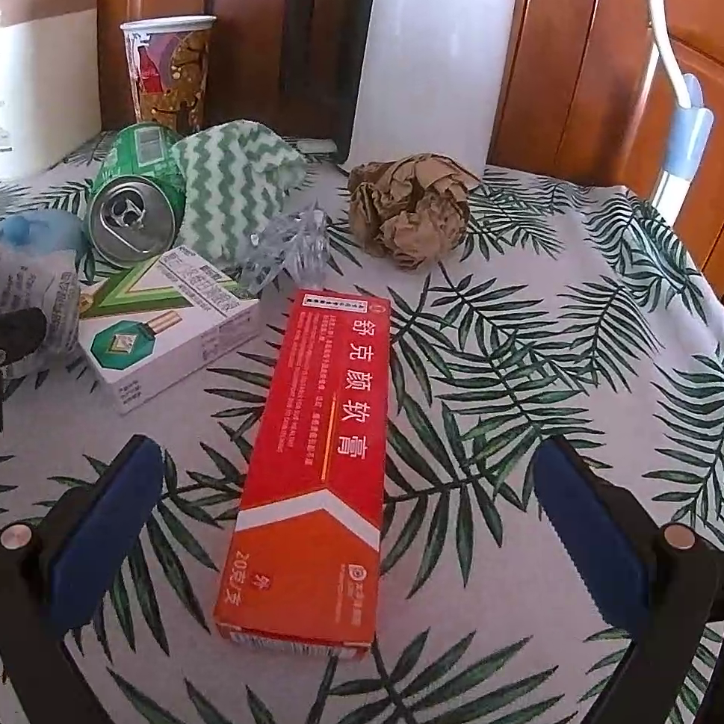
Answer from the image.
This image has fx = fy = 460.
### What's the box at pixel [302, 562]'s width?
Best guess: 40 millimetres.

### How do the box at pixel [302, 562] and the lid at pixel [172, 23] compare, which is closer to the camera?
Should be the box.

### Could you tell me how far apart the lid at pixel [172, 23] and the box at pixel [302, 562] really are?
Straight line: 390 millimetres.

